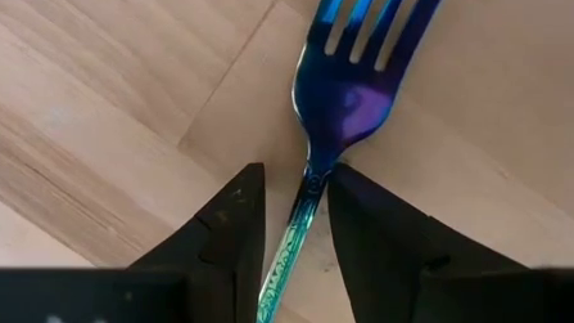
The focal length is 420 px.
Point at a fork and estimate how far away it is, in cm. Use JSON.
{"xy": [346, 90], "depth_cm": 9.1}
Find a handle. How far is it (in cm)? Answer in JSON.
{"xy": [313, 182], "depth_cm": 9.9}
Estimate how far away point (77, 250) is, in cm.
11.9
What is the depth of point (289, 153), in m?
0.104
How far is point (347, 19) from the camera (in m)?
0.092
